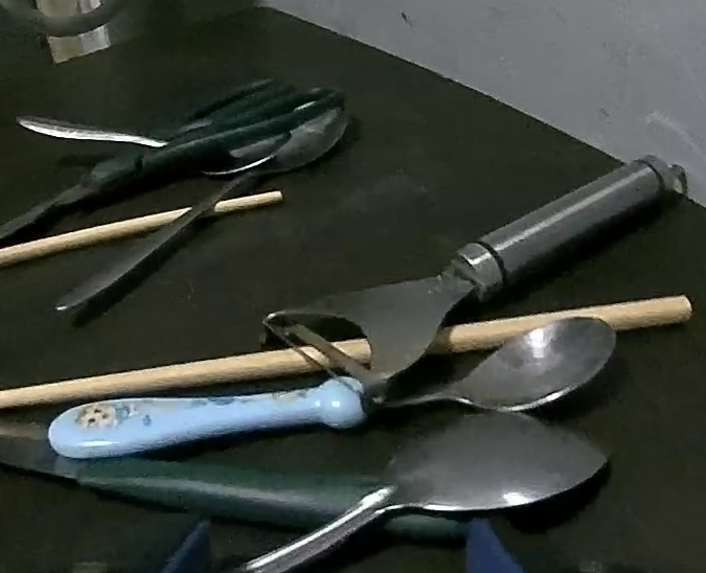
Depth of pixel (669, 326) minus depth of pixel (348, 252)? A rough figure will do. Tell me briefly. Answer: Close to -52 millimetres.
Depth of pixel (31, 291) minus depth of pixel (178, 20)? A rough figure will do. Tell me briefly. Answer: Close to -496 millimetres.
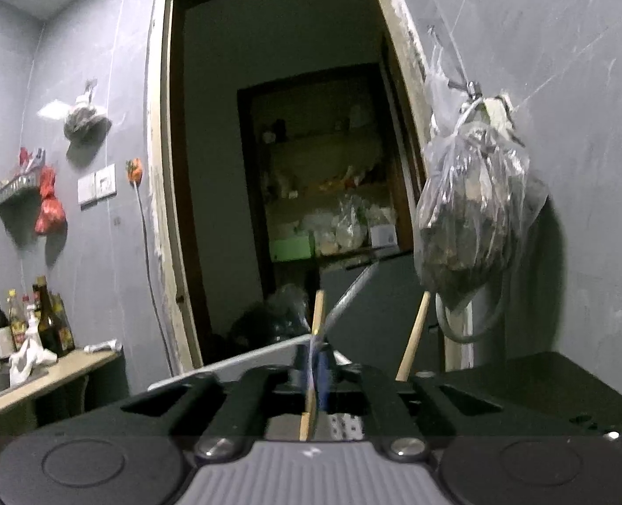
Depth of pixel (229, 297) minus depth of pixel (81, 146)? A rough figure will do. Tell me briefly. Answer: Close to 1134 millimetres.
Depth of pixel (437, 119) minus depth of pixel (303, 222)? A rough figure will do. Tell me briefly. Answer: Close to -1381 millimetres.
